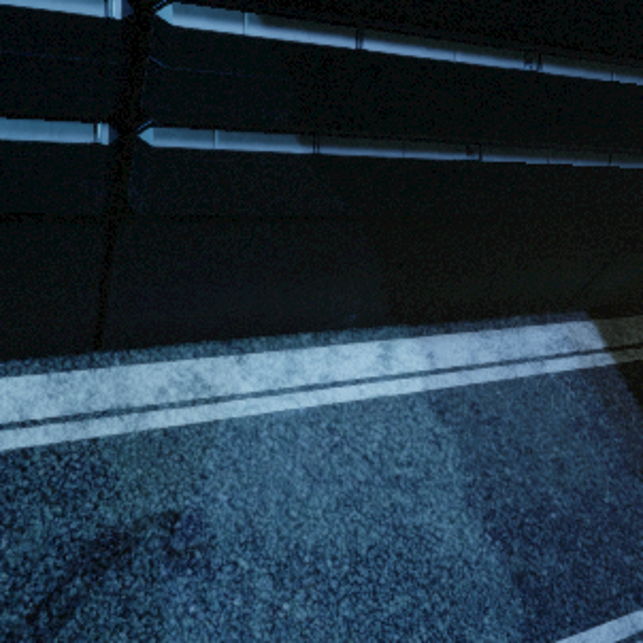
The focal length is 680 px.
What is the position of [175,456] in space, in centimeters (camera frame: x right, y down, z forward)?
(-134, 125, 660)

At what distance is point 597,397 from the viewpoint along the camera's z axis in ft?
28.4

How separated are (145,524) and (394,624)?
242cm

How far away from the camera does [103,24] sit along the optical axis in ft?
12.1

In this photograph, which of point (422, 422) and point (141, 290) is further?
point (422, 422)

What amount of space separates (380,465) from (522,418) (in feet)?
6.71

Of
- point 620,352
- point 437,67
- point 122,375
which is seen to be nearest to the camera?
point 437,67

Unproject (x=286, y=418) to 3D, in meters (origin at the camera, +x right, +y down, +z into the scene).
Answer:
(-0.34, 0.98, 7.16)

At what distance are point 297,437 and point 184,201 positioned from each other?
3.00 meters

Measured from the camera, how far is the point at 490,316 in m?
8.76

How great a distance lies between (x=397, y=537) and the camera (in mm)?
6811

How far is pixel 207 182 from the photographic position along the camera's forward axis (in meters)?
4.93

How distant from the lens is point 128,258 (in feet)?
19.0

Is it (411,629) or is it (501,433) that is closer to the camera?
(411,629)

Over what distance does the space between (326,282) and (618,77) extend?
329 centimetres

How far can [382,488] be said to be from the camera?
705cm

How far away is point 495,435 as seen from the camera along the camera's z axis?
25.7 ft

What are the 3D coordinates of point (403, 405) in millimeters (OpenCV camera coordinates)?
(947, 930, 7687)

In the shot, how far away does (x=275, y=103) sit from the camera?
4452mm

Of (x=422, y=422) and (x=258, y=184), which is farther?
(x=422, y=422)

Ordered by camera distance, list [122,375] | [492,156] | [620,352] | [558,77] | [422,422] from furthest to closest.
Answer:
[620,352] > [422,422] > [122,375] > [492,156] > [558,77]

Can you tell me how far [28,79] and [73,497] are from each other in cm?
369

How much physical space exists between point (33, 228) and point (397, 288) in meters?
3.75
